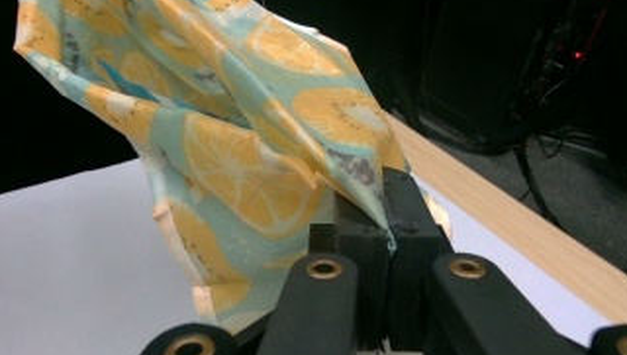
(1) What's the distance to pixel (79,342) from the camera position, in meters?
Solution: 0.33 meters.
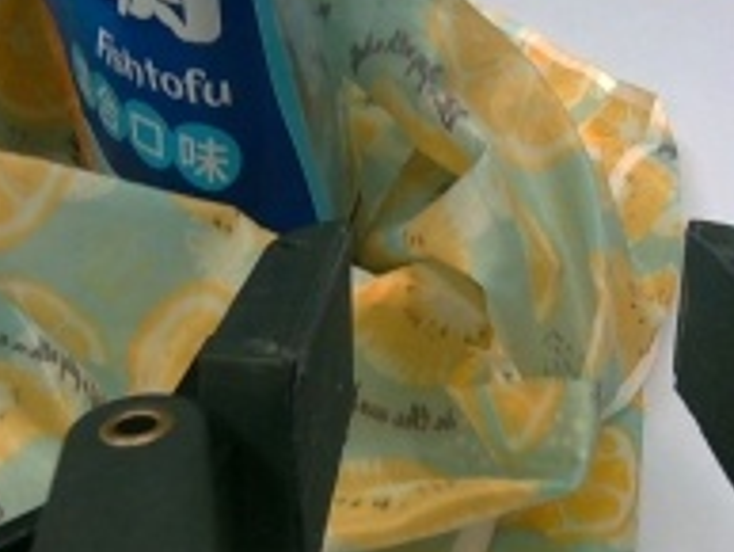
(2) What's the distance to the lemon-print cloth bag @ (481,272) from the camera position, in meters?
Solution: 0.15 meters.
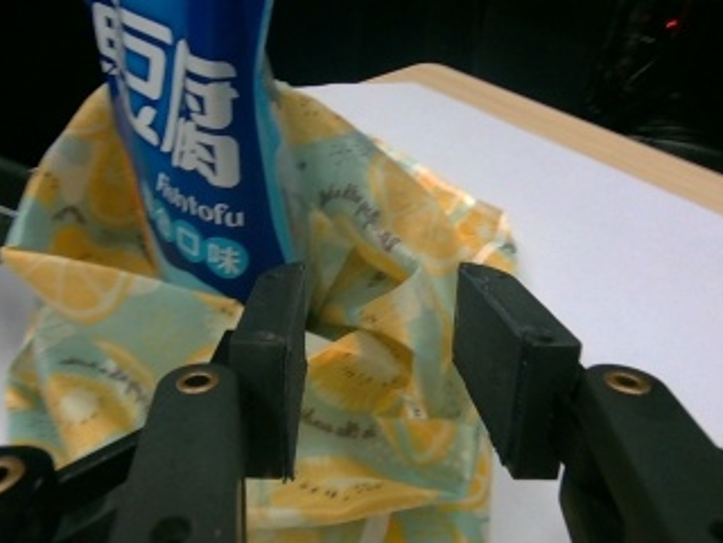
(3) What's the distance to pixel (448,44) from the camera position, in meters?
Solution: 1.43 meters.
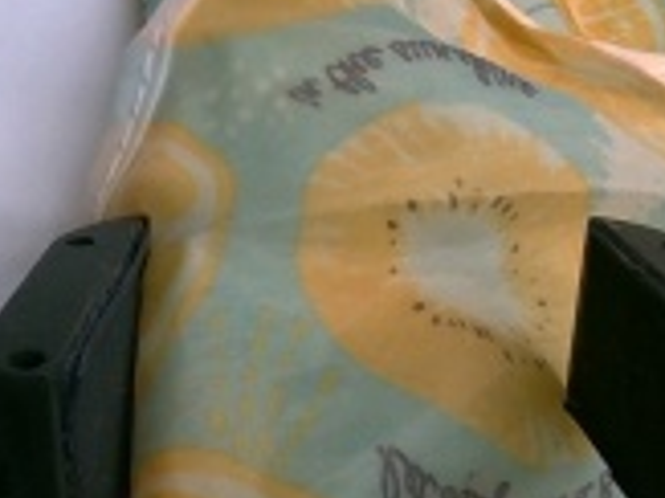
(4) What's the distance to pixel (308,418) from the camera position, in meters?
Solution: 0.09 meters.
